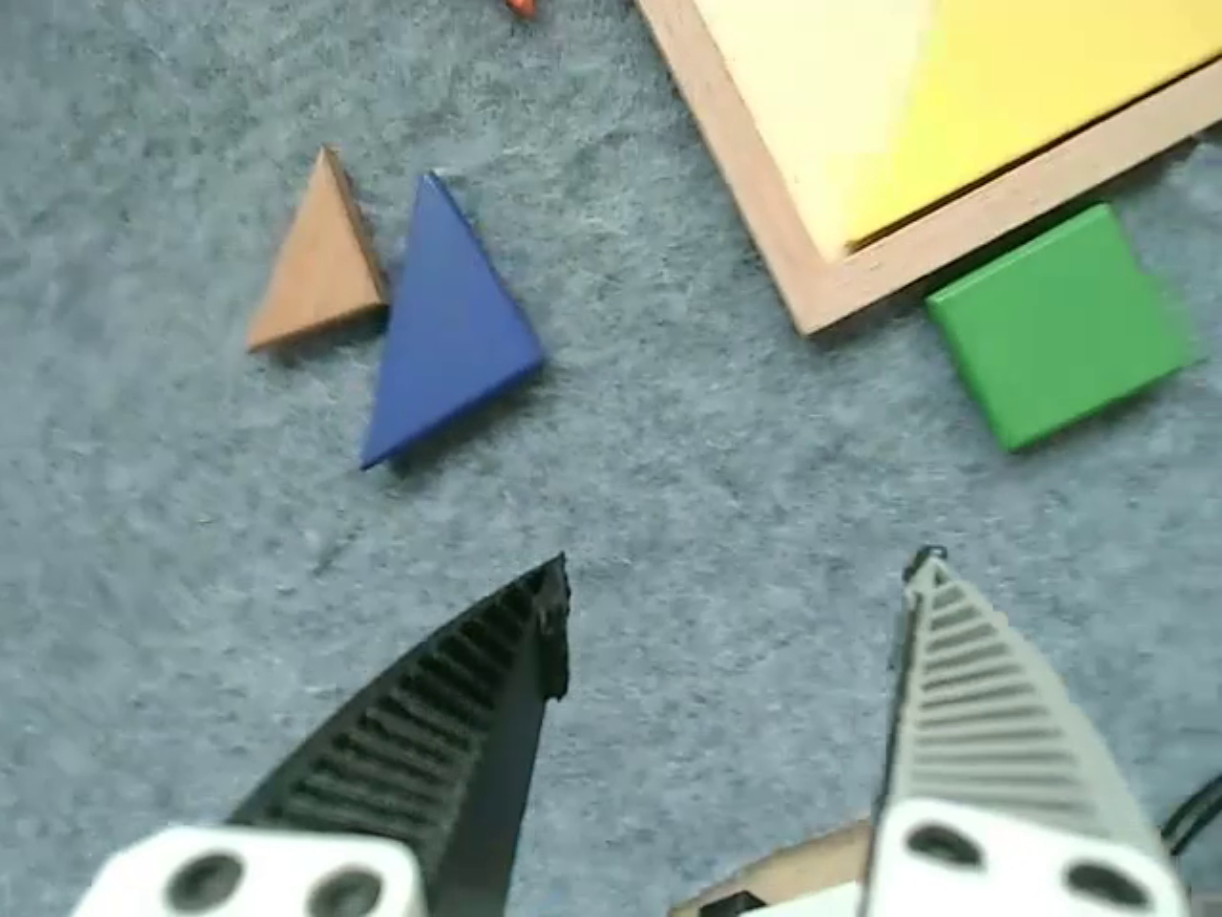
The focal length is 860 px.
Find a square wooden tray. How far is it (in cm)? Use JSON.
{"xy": [825, 291], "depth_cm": 17.1}
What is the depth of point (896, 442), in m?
0.18
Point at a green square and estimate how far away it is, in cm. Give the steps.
Pixel: (1058, 329)
Edge pixels: (1019, 249), (1104, 405)
Apparent size = √((1104 − 1019)² + (405 − 249)²) = 178 px
Physical size ≈ 3.4 cm
Depth = focal length × physical size / apparent size = 860 × 3.4 / 178 = 16.4 cm
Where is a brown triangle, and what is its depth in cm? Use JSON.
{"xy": [325, 281], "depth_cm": 18.5}
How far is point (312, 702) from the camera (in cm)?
21.3
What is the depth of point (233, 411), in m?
0.20
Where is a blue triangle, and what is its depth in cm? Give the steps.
Pixel: (461, 342)
Edge pixels: (390, 319), (542, 348)
Apparent size = √((542 − 390)² + (348 − 319)²) = 155 px
Physical size ≈ 3.3 cm
Depth = focal length × physical size / apparent size = 860 × 3.3 / 155 = 18.3 cm
